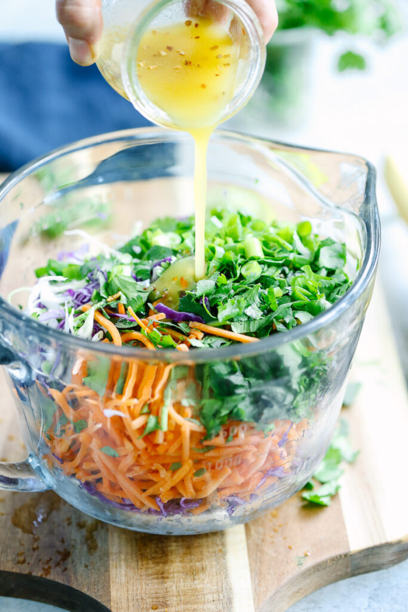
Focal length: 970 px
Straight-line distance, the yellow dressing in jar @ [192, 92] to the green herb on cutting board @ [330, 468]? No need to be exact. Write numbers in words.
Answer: Twenty-four centimetres
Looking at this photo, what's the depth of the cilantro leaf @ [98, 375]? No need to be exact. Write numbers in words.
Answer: Forty-eight centimetres
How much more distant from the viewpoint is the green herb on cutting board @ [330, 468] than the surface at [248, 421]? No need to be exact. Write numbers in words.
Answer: Twelve centimetres
